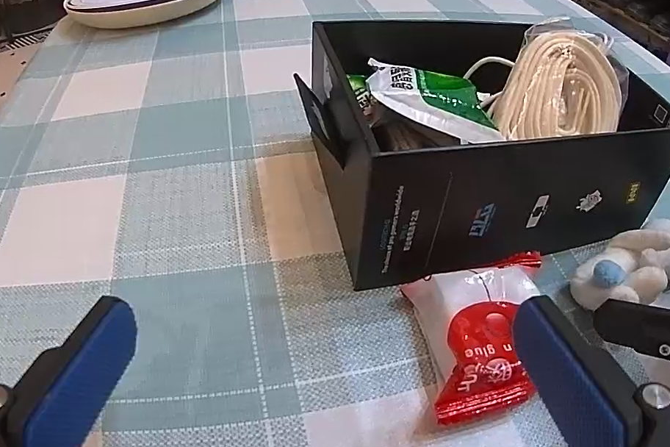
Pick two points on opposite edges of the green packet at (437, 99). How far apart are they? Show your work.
Real size: about 5.7 cm
Endpoints: (374, 72), (492, 122)
Apparent size = sqrt((492 - 374)^2 + (122 - 72)^2) = 128 px
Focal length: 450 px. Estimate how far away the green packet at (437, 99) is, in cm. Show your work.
Depth = focal length * real size / apparent size = 450 * 5.7 / 128 = 20.0 cm
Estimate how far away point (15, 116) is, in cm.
29.0
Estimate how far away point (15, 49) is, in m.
1.484
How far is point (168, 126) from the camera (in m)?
0.283
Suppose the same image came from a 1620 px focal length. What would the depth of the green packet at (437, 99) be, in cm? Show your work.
Depth = focal length * real size / apparent size = 1620 * 5.7 / 128 = 72.1 cm
